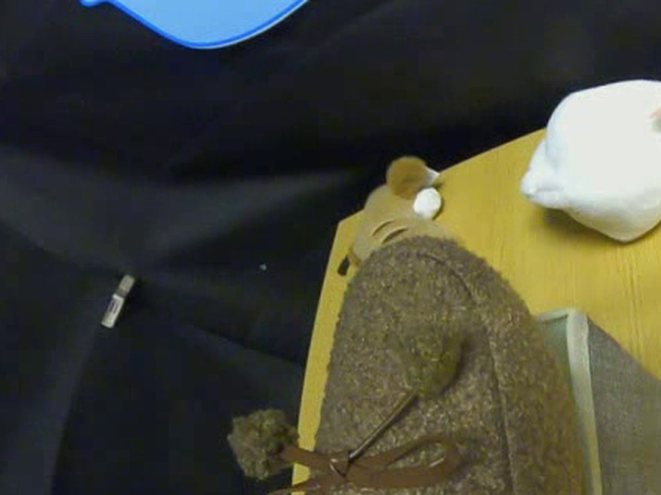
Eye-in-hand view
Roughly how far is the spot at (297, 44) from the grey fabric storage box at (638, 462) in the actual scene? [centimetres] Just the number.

64.1

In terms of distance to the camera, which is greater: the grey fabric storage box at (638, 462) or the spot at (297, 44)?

spot at (297, 44)

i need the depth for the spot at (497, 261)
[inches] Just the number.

20.7

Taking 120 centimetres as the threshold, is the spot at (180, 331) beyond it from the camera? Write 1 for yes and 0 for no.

0

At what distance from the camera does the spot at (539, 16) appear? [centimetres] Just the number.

52.0

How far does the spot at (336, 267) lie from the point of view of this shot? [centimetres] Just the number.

77.9

